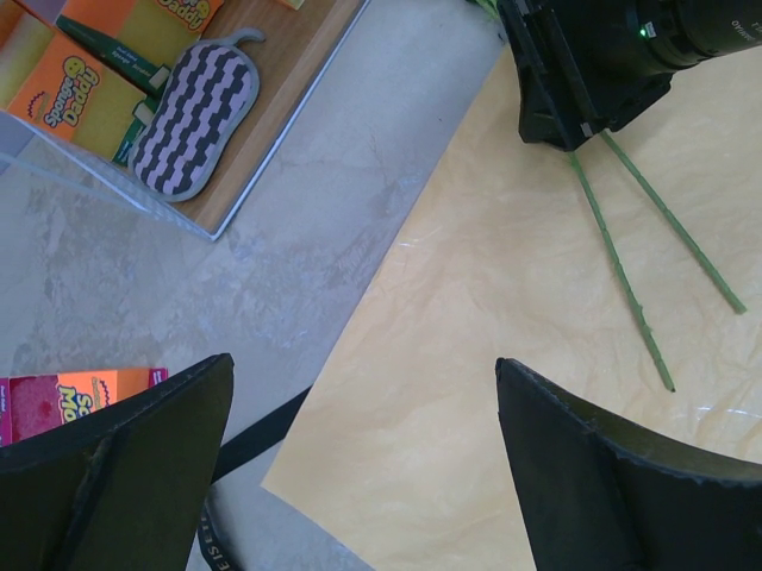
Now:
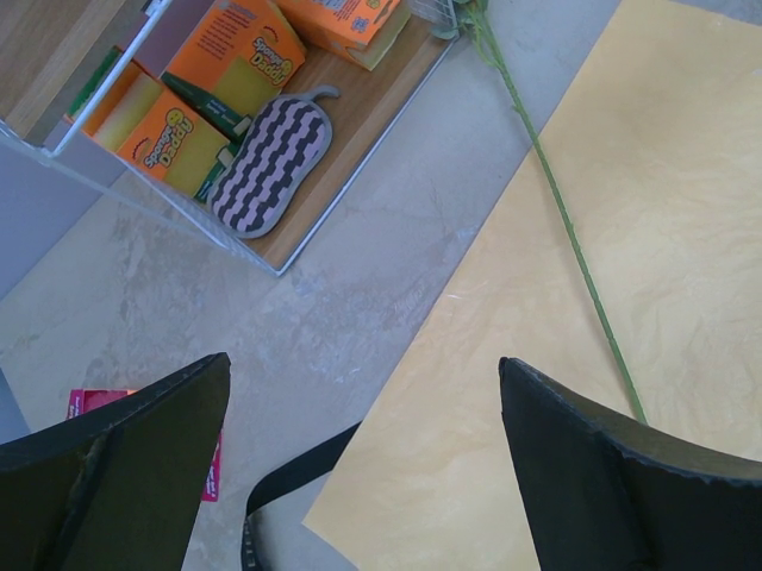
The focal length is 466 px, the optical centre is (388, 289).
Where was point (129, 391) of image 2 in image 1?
[59, 375]
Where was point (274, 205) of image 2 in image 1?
[202, 163]
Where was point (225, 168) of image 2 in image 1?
[145, 126]
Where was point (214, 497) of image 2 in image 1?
hidden
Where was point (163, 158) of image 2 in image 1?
[68, 116]
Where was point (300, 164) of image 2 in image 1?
[227, 117]
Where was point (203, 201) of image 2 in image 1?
[123, 164]
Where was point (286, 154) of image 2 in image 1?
[210, 106]
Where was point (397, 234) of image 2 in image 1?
[336, 188]
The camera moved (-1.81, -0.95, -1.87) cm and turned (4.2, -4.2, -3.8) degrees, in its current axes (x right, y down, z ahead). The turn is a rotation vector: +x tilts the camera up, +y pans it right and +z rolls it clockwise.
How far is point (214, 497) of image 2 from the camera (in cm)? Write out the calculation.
Match in image 1: hidden, so can't triangulate
Depth by eye ≈ 43.1 cm
